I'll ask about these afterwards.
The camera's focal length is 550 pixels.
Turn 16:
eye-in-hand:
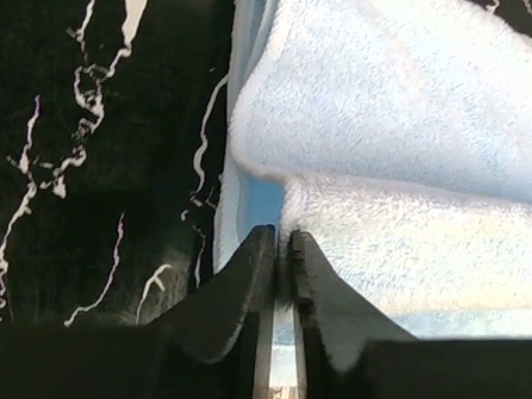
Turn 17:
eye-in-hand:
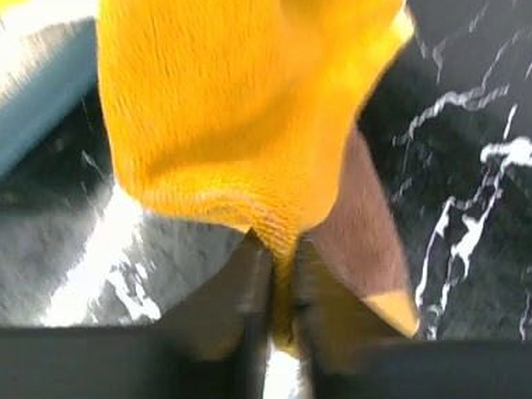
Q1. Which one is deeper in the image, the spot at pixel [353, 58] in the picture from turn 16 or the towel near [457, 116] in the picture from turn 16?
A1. towel near [457, 116] in the picture from turn 16

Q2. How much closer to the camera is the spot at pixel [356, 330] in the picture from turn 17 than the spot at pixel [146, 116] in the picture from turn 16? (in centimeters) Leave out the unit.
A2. 11.9

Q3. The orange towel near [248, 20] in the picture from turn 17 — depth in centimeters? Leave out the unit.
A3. 12.6

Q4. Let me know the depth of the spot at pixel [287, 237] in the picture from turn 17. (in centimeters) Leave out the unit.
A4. 13.0

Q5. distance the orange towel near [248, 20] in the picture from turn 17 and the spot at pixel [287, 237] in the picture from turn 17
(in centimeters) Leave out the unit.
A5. 5.2

